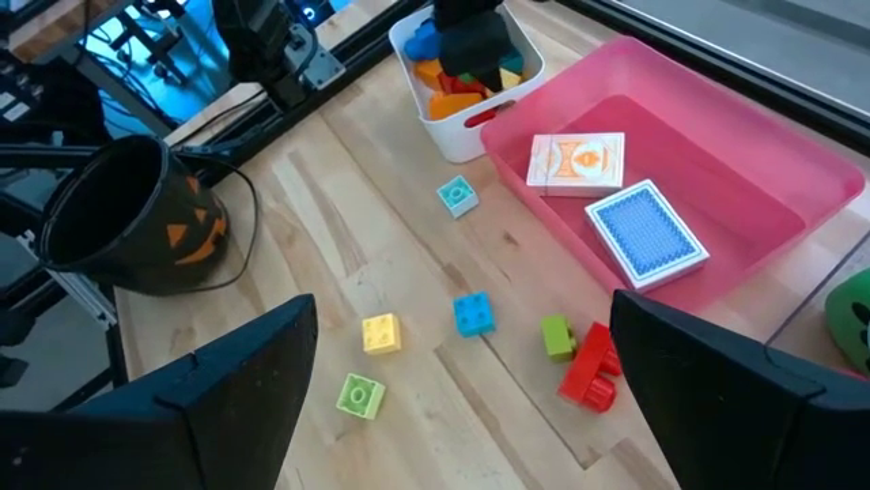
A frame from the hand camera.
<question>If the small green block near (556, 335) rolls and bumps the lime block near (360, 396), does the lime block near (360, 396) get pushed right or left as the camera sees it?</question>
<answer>Left</answer>
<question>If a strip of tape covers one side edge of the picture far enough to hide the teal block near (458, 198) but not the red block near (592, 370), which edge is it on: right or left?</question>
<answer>Left</answer>
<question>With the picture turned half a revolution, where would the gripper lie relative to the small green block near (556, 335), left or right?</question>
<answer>Right</answer>
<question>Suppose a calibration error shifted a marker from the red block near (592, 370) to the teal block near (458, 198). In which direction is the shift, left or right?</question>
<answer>Left</answer>
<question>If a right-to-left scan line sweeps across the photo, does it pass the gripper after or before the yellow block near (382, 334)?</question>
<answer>Before</answer>
